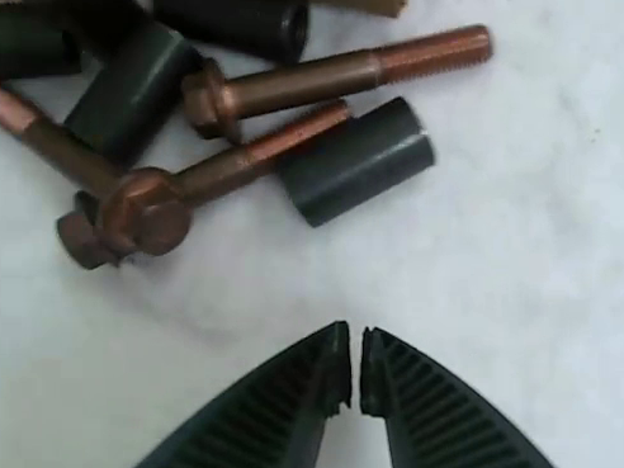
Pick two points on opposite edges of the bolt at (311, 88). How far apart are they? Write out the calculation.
Actual size ≈ 6.0 cm
Edge pixels: (185, 105), (446, 71)
Apparent size = √((446 − 185)² + (105 − 71)²) = 263 px
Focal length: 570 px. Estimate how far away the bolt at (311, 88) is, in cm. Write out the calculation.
Distance = focal length × actual size / apparent size = 570 × 6.0 / 263 = 13.0 cm
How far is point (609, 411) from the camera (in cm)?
12.9
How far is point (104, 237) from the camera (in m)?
0.115
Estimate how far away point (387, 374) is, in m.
0.108
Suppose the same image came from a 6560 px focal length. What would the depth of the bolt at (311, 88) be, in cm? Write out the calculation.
Distance = focal length × actual size / apparent size = 6560 × 6.0 / 263 = 149.7 cm
